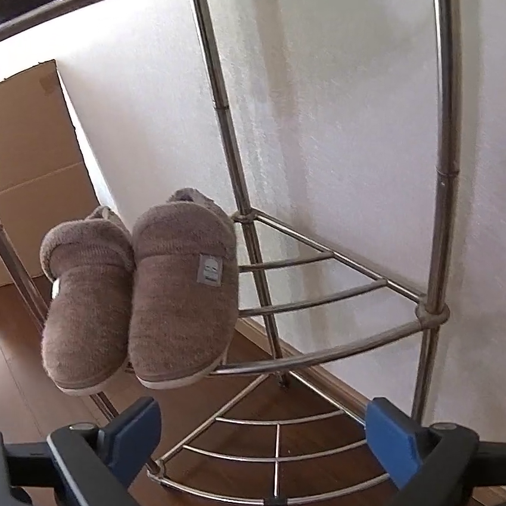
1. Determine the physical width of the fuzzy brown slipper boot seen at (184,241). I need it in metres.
0.110
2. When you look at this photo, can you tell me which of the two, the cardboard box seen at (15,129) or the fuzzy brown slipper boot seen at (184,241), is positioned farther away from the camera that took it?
cardboard box
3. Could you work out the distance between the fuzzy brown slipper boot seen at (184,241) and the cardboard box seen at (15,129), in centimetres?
109.4
